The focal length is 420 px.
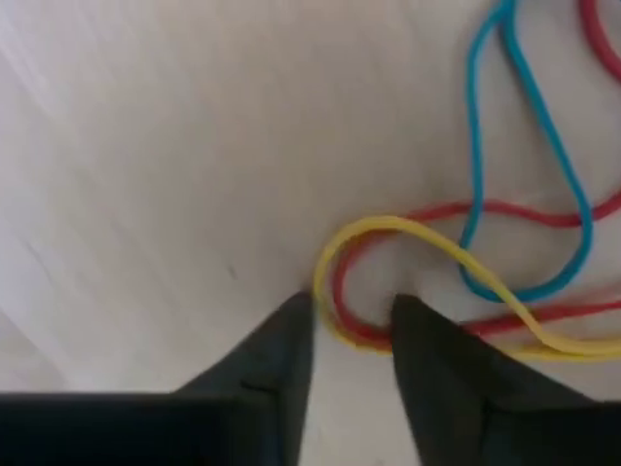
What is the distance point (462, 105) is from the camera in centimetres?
7.7

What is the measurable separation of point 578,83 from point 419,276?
4.7 centimetres

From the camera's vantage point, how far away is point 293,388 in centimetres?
6.5

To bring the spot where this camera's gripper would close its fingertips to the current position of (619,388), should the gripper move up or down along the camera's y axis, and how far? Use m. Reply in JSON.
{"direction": "down", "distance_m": 0.018}

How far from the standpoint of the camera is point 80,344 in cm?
9.9

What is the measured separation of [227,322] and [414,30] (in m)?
0.073

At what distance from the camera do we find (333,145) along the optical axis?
81 mm

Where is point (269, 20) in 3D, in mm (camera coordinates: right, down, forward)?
(-7, -37, 73)

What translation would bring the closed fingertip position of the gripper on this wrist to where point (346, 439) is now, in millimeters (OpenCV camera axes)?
(-2, 37, 4)

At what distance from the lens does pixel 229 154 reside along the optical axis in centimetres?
8.3

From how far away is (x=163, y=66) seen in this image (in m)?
0.077

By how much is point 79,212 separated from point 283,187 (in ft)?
0.145

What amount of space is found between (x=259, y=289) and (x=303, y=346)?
0.022 m

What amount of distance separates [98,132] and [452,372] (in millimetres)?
79

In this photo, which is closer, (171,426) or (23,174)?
(171,426)

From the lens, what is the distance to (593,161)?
0.080 meters

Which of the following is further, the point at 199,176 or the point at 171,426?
the point at 199,176

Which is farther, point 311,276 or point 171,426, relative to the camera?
point 311,276

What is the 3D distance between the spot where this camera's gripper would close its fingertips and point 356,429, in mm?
33

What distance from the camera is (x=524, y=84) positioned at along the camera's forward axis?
2.95 inches

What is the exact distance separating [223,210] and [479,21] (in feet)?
0.194

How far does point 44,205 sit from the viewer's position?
8.9cm

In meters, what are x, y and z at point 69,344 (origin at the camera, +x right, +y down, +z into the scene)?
(-0.057, 0.027, 0.100)

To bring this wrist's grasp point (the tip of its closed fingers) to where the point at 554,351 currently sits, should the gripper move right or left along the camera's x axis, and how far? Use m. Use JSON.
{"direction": "right", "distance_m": 0.043}

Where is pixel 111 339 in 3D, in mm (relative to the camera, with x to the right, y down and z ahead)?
(-47, 25, 98)
